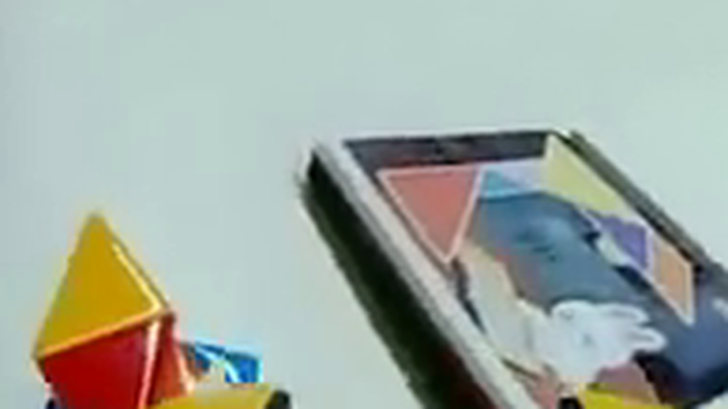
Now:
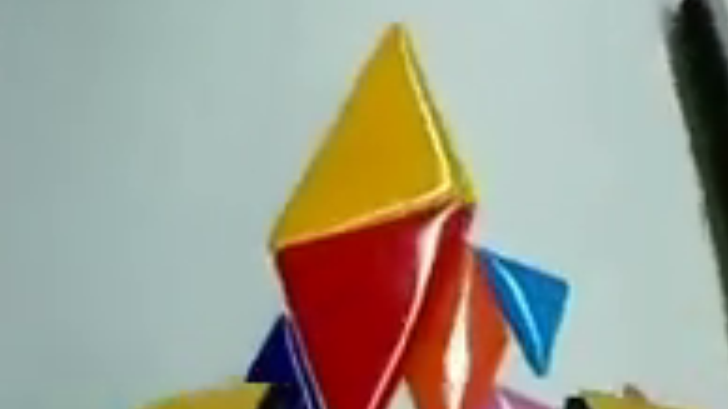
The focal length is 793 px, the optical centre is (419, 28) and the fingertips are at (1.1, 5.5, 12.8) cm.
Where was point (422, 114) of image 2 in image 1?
[124, 264]
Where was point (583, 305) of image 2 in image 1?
[270, 368]
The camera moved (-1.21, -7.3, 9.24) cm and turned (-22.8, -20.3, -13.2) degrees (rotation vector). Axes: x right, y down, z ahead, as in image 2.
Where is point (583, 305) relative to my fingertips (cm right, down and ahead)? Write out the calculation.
Same point in image 1: (270, 368)
Lens distortion: significant, but it mostly cancels in the depth
Without the rotation = (270, 368) rotated by (22.8, 20.3, 13.2) degrees = (523, 24)
Disparity in y = 24 - 305 = -281 px
Pixels from centre = 24 - 28 = -4 px
Depth = (focal length · move down - pixels from centre · move ahead) / disparity = (793 · (-7.3) - (-4) · 9.24) / (-281) = (-5788.9 - (-36.96)) / (-281) = -5751.94 / (-281) = 20.5 cm
Right of the camera ≈ 4.5 cm
Down from the camera ≈ 7.6 cm
Offset = (right, down, depth) - fingertips = (4.5, 7.6, 20.5) - (1.1, 5.5, 12.8) = (3.4, 2.1, 7.7) cm
Is that point where the fingertips would close? no
